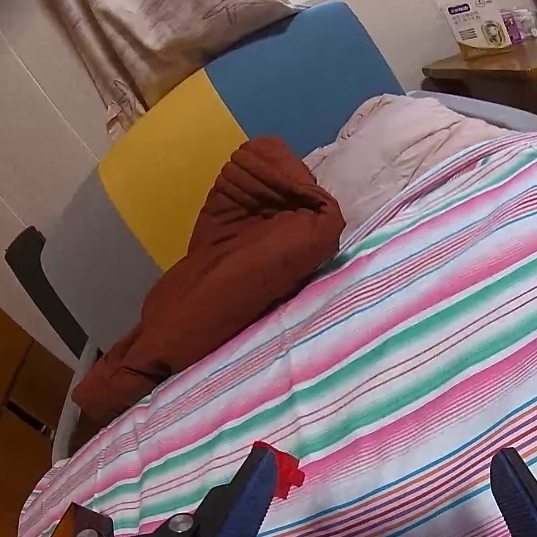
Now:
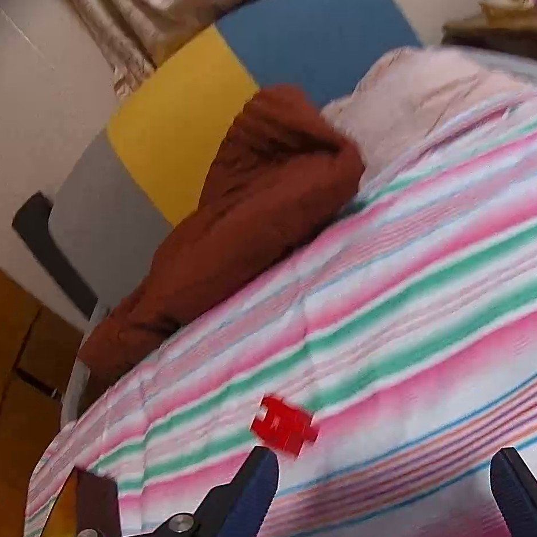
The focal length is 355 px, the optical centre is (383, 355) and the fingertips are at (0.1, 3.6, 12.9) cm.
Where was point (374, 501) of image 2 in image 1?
out of view
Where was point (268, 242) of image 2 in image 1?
[254, 296]
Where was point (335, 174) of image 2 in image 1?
[317, 230]
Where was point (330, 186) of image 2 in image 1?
[312, 242]
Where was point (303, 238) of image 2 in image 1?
[287, 293]
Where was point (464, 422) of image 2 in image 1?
[439, 464]
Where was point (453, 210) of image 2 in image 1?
[428, 262]
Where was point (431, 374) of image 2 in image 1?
[408, 422]
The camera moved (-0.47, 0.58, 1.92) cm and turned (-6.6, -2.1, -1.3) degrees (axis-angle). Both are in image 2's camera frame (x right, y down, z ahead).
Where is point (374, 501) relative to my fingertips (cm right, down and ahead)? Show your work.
In image 1: out of view, so can't triangulate
Depth ≈ 18.0 cm
Right of the camera ≈ -0.5 cm
Down from the camera ≈ 7.9 cm
From the fingertips = (right, down, depth) − fingertips = (-0.5, 7.9, 18.0) − (0.1, 3.6, 12.9) = (-0.6, 4.3, 5.1) cm
Would closing now pinch that exact spot? no
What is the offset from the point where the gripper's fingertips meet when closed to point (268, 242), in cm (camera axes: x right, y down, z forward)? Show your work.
In image 1: (254, 296)
Lens distortion: too large to triangulate
Depth ≈ 30.5 cm
Right of the camera ≈ -10.6 cm
Down from the camera ≈ -10.4 cm
From the fingertips = (right, down, depth) − fingertips = (-10.6, -10.4, 30.5) − (0.1, 3.6, 12.9) = (-10.7, -14.0, 17.6) cm
Would closing now pinch that exact spot? no
